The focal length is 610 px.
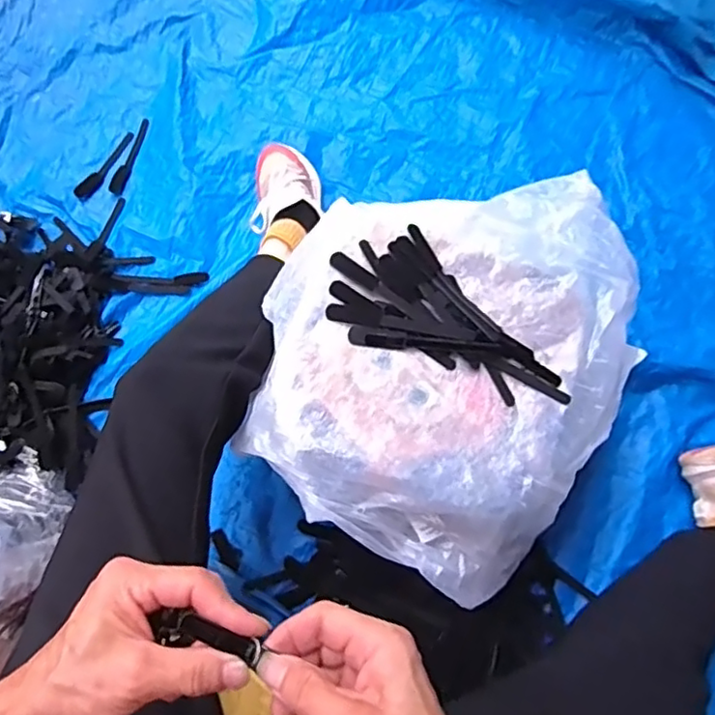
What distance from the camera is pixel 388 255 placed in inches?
24.91

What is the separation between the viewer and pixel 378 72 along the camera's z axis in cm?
103.4

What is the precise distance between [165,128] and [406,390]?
0.645m

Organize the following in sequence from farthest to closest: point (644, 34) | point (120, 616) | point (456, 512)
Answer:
point (644, 34)
point (456, 512)
point (120, 616)

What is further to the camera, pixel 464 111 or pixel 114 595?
pixel 464 111

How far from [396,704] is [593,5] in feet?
3.696

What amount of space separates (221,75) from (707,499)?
37.18 inches

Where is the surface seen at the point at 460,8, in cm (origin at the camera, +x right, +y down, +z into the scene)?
(16.9, -59.8, 107.4)

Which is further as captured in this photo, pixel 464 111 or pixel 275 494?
pixel 464 111

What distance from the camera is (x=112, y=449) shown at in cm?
50.9

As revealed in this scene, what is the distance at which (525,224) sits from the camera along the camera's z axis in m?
0.657

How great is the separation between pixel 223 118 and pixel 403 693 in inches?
36.12

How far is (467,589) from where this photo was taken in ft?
2.056

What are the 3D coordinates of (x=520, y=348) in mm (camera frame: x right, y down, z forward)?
(155, -9, 624)

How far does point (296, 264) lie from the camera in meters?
0.674

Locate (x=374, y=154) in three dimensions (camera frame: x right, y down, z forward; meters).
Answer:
(0.021, -0.322, 0.980)

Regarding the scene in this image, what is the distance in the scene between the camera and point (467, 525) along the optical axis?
57.1cm

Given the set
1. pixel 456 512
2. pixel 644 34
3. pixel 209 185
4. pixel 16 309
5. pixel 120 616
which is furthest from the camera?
pixel 644 34

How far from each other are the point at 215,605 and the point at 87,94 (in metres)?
0.982

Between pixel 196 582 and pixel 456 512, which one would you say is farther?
pixel 456 512

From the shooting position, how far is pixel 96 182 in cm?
94.0

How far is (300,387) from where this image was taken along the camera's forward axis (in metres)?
0.590

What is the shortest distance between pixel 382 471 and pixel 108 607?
31.5 centimetres
